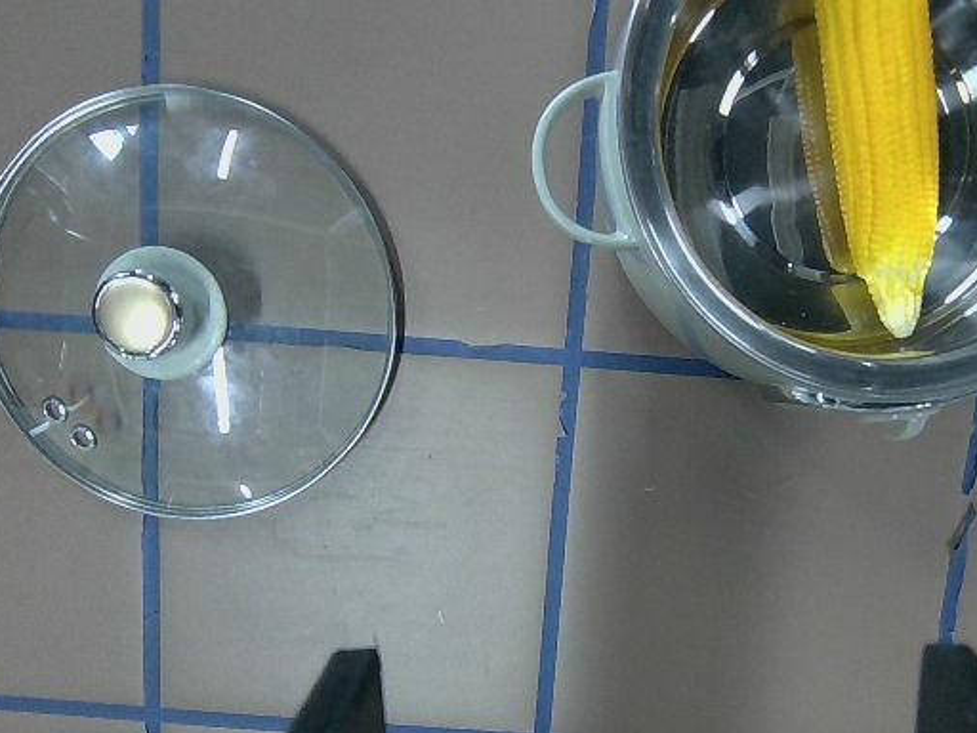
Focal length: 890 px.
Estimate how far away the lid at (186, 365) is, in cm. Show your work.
Actual size ≈ 24.2 cm
Edge pixels: (186, 84), (186, 518)
Size in the image = 518 - 84 = 434 px
Depth = focal length × actual size / size in the image = 890 × 24.2 / 434 = 49.6 cm
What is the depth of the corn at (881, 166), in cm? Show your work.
Actual size ≈ 4.6 cm
Edge pixels: (834, 171), (940, 161)
Size in the image = √((940 - 834)² + (171 - 161)²) = 106 px
Depth = focal length × actual size / size in the image = 890 × 4.6 / 106 = 38.6 cm
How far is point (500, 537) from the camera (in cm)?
52.7
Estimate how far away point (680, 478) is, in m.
0.522
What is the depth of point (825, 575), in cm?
53.2
